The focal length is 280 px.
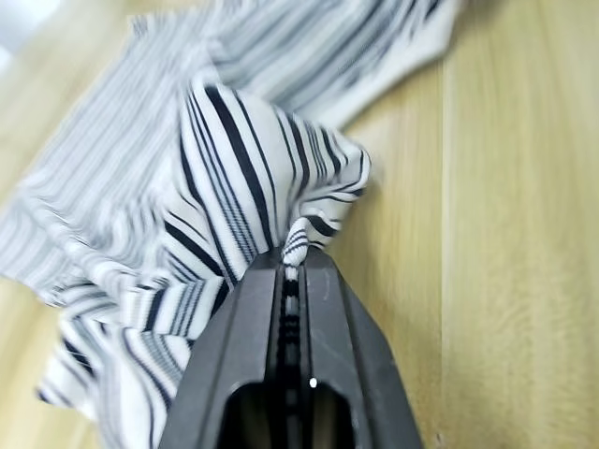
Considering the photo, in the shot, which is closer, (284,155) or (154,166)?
(284,155)

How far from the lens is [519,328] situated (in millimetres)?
87

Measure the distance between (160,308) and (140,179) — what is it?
0.449ft

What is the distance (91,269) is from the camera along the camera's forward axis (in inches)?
6.05

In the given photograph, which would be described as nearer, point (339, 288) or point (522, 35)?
point (339, 288)

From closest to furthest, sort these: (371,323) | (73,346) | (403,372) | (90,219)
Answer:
(371,323) < (403,372) < (73,346) < (90,219)

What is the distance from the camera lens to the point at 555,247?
92 mm

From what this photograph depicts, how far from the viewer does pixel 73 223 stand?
193 millimetres

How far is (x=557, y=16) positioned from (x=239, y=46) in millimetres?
178

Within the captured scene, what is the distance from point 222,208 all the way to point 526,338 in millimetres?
104

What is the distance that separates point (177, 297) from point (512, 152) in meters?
0.140

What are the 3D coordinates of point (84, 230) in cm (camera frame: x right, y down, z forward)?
(-14.0, -0.7, 18.3)

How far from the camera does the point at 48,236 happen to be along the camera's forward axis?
0.198m

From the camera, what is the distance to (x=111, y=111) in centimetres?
28.0

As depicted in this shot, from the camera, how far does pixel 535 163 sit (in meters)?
0.105

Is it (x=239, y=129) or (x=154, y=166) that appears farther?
(x=154, y=166)

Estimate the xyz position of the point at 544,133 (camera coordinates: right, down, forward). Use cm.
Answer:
(9.3, -4.1, 10.8)

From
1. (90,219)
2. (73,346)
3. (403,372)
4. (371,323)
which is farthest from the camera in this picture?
(90,219)

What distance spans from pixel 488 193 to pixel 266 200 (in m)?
0.083

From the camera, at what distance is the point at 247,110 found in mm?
97

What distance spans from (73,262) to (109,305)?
2.36 inches

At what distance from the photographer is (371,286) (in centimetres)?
10.9

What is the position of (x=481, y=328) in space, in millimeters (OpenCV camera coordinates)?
(57, 28, 90)
